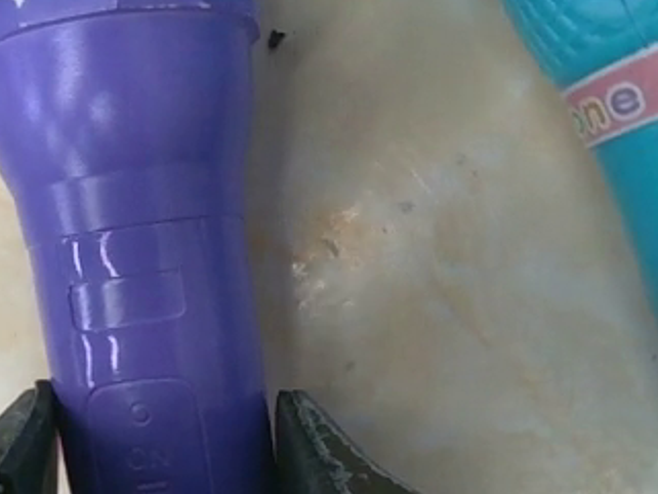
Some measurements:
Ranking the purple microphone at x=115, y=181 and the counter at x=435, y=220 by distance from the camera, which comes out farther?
the counter
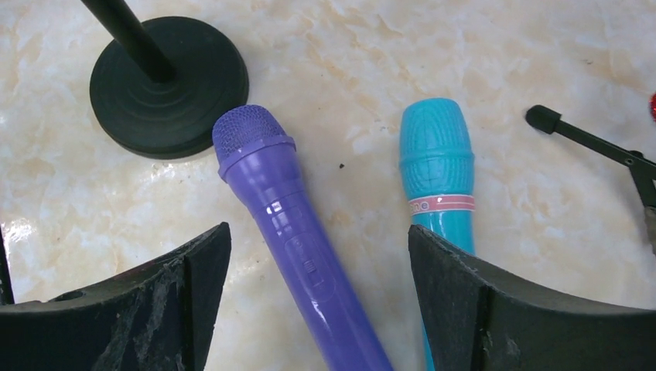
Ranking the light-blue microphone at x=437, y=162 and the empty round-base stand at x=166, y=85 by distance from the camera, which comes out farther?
the empty round-base stand
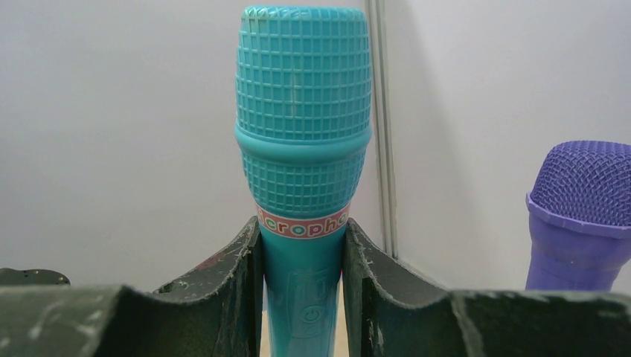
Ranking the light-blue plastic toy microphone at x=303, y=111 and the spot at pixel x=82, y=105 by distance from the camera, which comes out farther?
the spot at pixel x=82, y=105
